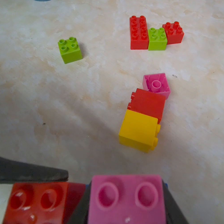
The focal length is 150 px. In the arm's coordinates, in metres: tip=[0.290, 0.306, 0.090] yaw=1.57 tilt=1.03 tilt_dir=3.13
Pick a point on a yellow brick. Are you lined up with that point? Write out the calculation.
Yellow brick: pixel (137, 130)
Where the gripper would land if lowered vertically: (127, 186)
Offset right in the picture: about 0.011 m
Offset up in the picture: about 0.057 m
Picture right, in the arm's axes = (cos(yaw), sin(yaw)) = (cos(1.57), sin(1.57)) = (0.001, 1.000)
Picture up, in the arm's axes = (-sin(yaw), cos(yaw)) = (-1.000, 0.001)
Move = offset right * picture right + offset up * picture up = 0.011 * (0.001, 1.000) + 0.057 * (-1.000, 0.001) = (-0.057, 0.011) m
Goal = tip + move = (0.290, 0.306) + (-0.057, 0.011) = (0.233, 0.317) m
Distance to move = sqrt((-0.057)^2 + 0.011^2) = 0.058 m
Lined up (within 0.02 m)? 0.058 >= 0.02, so no
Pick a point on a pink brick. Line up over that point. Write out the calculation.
Pink brick: pixel (127, 205)
Where the gripper would land if lowered vertically: (127, 186)
Offset right in the picture: about -0.001 m
Offset up in the picture: about -0.010 m
Picture right, in the arm's axes = (cos(yaw), sin(yaw)) = (cos(1.57), sin(1.57)) = (0.001, 1.000)
Picture up, in the arm's axes = (-sin(yaw), cos(yaw)) = (-1.000, 0.001)
Move = offset right * picture right + offset up * picture up = -0.001 * (0.001, 1.000) + (-0.010) * (-1.000, 0.001) = (0.010, -0.001) m
Goal = tip + move = (0.290, 0.306) + (0.010, -0.001) = (0.300, 0.305) m
Distance to move = sqrt(0.010^2 + (-0.001)^2) = 0.010 m
Lined up to begin with (within 0.02 m)? 0.010 < 0.02, so yes
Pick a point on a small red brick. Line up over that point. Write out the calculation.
Small red brick: pixel (173, 33)
Where the gripper would land if lowered vertically: (127, 186)
Offset right in the picture: about 0.082 m
Offset up in the picture: about 0.233 m
Picture right, in the arm's axes = (cos(yaw), sin(yaw)) = (cos(1.57), sin(1.57)) = (0.001, 1.000)
Picture up, in the arm's axes = (-sin(yaw), cos(yaw)) = (-1.000, 0.001)
Move = offset right * picture right + offset up * picture up = 0.082 * (0.001, 1.000) + 0.233 * (-1.000, 0.001) = (-0.233, 0.082) m
Goal = tip + move = (0.290, 0.306) + (-0.233, 0.082) = (0.057, 0.388) m
Distance to move = sqrt((-0.233)^2 + 0.082^2) = 0.247 m
Lined up to begin with (within 0.02 m)? 0.247 >= 0.02, so no
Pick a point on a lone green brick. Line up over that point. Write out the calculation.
Lone green brick: pixel (69, 50)
Where the gripper would land if lowered vertically: (127, 186)
Offset right in the picture: about -0.094 m
Offset up in the picture: about 0.187 m
Picture right, in the arm's axes = (cos(yaw), sin(yaw)) = (cos(1.57), sin(1.57)) = (0.001, 1.000)
Picture up, in the arm's axes = (-sin(yaw), cos(yaw)) = (-1.000, 0.001)
Move = offset right * picture right + offset up * picture up = -0.094 * (0.001, 1.000) + 0.187 * (-1.000, 0.001) = (-0.187, -0.094) m
Goal = tip + move = (0.290, 0.306) + (-0.187, -0.094) = (0.103, 0.212) m
Distance to move = sqrt((-0.187)^2 + (-0.094)^2) = 0.209 m
Lined up to begin with (within 0.02 m)? 0.209 >= 0.02, so no
